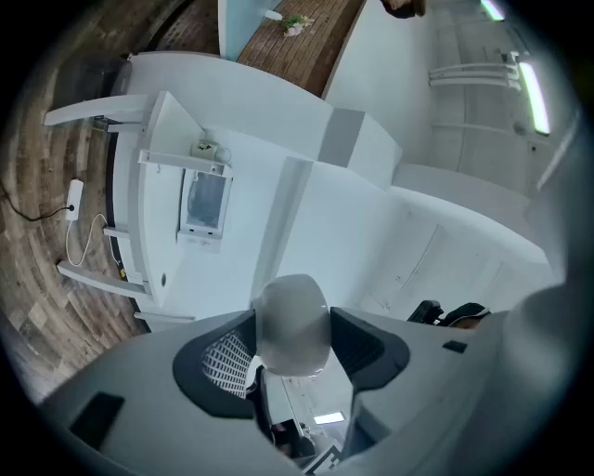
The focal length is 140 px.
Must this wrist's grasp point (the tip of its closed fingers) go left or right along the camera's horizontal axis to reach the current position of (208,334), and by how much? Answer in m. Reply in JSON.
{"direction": "left", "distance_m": 0.055}

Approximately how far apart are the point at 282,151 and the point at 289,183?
0.258 meters

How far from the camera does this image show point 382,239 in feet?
5.071

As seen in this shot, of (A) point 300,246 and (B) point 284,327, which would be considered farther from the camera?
(A) point 300,246

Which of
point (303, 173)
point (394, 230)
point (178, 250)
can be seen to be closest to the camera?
point (178, 250)

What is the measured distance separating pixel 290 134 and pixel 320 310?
886mm

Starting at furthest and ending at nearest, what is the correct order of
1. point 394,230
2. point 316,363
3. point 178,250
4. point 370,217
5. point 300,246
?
1. point 394,230
2. point 370,217
3. point 300,246
4. point 178,250
5. point 316,363

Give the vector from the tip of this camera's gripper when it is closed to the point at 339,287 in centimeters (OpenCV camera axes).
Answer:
(51.6, 55.8, 150.6)

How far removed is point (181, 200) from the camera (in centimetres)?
56.6

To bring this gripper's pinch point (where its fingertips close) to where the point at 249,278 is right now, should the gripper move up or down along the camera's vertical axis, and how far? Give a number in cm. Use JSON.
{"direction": "down", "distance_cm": 33.3}

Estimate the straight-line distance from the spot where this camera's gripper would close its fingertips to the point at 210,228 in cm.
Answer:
74.1

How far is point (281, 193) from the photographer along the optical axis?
103.0 cm

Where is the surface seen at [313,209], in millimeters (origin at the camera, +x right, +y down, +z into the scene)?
(124, -206, 1010)

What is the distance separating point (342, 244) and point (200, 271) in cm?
130.8

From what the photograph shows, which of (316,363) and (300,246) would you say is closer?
(316,363)

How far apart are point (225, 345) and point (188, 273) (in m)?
1.318

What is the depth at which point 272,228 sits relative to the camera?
112.7 centimetres

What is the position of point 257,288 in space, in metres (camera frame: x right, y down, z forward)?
(-0.397, 0.523, 1.361)

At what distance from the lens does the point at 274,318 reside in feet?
0.311

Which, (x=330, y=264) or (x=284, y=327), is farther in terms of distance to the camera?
(x=330, y=264)

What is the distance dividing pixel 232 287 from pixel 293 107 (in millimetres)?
1496

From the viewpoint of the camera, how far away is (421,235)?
4.548 ft

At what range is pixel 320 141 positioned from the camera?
2.562 feet

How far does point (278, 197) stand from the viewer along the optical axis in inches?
40.73

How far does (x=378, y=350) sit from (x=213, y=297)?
5.007 feet

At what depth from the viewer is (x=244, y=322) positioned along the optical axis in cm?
8.3

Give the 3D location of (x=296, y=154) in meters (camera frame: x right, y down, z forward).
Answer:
(0.001, -0.520, 0.803)
